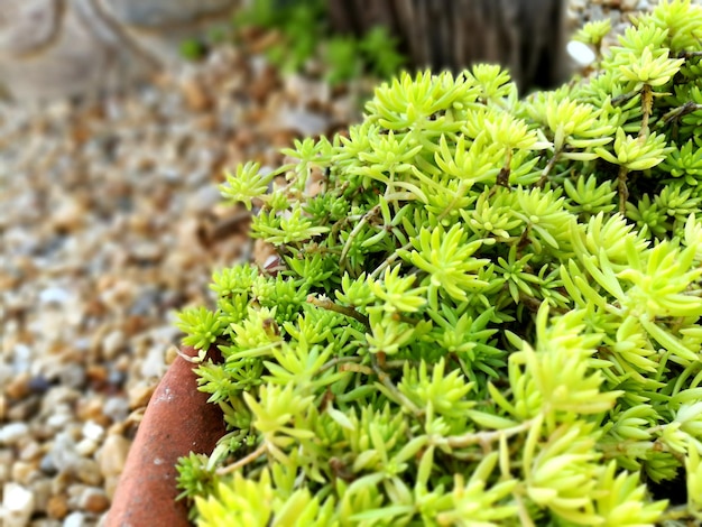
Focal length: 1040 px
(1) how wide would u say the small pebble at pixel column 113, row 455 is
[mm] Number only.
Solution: 14
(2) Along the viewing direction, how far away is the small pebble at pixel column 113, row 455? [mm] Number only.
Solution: 521
